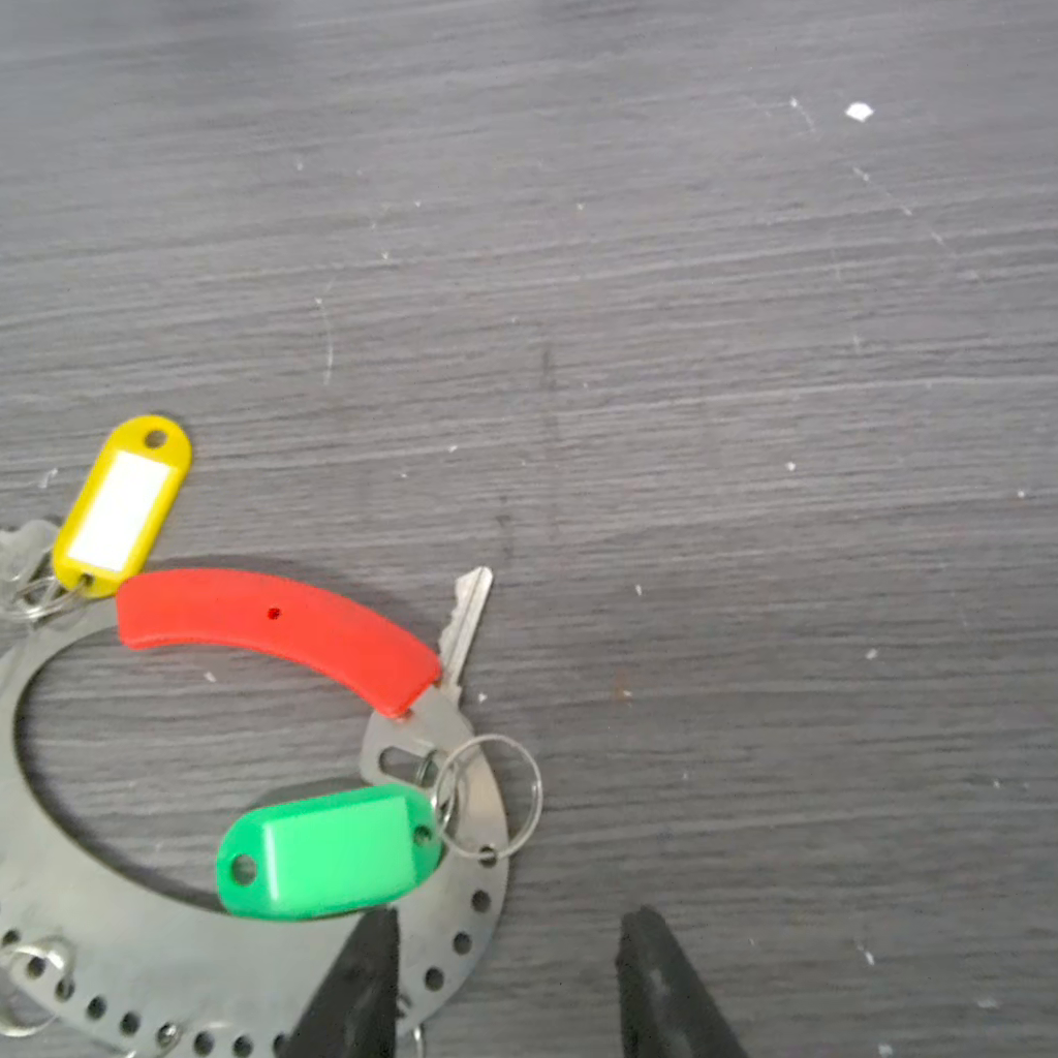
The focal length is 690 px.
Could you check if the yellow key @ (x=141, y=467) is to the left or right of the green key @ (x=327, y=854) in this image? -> left
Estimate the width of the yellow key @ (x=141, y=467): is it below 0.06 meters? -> Yep.
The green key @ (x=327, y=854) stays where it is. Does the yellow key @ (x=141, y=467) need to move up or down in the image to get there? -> down
